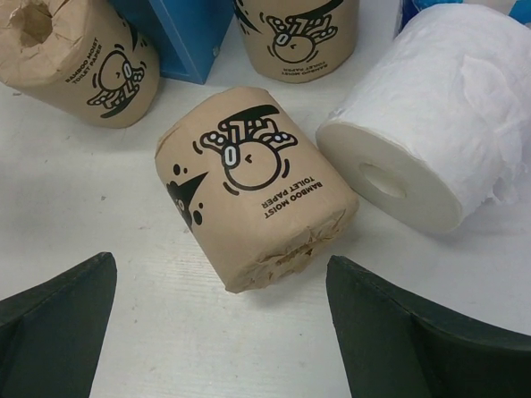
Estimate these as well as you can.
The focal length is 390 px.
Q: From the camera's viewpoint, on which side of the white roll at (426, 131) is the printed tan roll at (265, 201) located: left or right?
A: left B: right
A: A
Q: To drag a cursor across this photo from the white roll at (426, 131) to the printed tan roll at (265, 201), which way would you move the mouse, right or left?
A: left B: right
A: A
